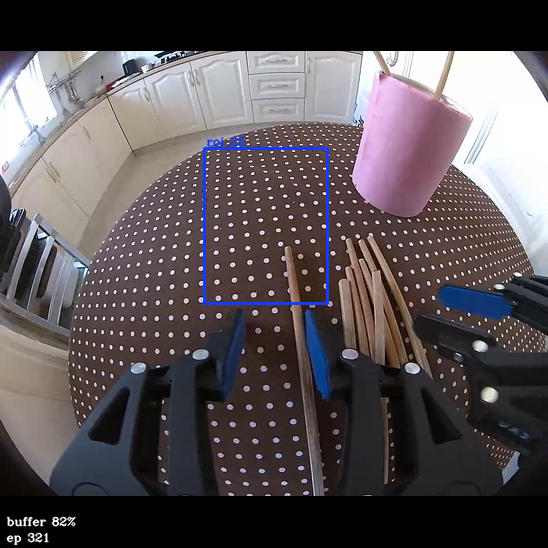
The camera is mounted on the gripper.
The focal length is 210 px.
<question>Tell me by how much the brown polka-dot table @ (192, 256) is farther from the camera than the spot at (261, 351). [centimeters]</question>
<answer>3.2</answer>
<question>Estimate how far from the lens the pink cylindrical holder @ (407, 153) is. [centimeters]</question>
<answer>10.7</answer>
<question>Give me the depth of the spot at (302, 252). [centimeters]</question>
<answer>14.5</answer>
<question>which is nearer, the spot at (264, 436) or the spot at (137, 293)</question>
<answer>spot at (264, 436)</answer>
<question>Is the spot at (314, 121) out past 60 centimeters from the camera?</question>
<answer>yes</answer>
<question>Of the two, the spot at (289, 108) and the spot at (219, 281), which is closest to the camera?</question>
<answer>spot at (219, 281)</answer>
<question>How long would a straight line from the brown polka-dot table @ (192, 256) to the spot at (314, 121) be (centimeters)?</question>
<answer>173.4</answer>
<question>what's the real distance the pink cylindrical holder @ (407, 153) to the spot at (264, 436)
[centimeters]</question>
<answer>19.7</answer>
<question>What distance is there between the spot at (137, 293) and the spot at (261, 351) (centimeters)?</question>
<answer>10.2</answer>
